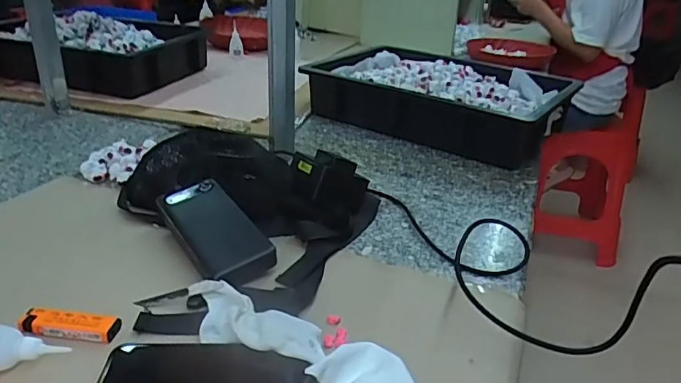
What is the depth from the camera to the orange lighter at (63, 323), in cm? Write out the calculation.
Edges: (19, 319), (119, 331)
True size across the line of sight ~ 8.5 cm
Apparent size = sqrt((119 - 19)**2 + (331 - 319)**2) = 101 px
Focal length ~ 520 px
Depth = focal length * true size / apparent size = 520 * 8.5 / 101 = 43.8 cm
